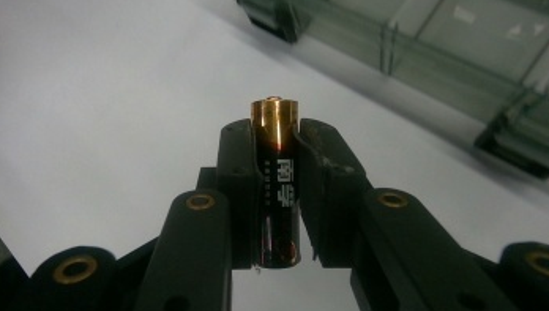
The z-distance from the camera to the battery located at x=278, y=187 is 9.6 cm.
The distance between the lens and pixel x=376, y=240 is 6.8 cm.
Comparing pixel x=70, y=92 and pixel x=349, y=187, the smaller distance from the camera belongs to pixel x=349, y=187.
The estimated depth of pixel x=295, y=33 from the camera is 16.4 cm.
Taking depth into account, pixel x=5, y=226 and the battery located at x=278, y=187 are 19.7 cm apart.
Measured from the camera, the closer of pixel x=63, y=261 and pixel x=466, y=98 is pixel x=63, y=261.
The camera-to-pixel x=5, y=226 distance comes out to 19.7 cm.
